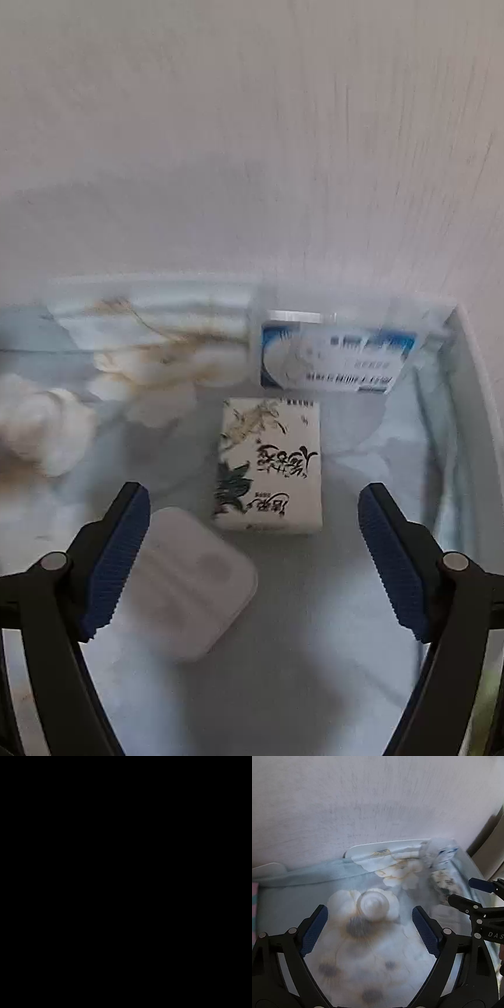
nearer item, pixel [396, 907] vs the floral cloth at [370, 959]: The floral cloth at [370, 959]
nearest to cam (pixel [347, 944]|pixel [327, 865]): Pixel [347, 944]
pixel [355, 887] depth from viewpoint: 18.5cm
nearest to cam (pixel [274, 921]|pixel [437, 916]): Pixel [274, 921]
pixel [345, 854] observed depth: 19.5cm
